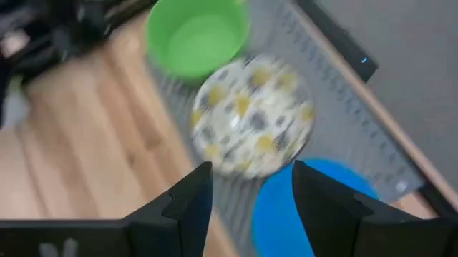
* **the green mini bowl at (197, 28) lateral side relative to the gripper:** Left
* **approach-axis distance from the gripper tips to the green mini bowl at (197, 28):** 9.5 in
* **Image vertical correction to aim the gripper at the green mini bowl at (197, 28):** Up
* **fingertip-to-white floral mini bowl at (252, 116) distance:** 6.3 in
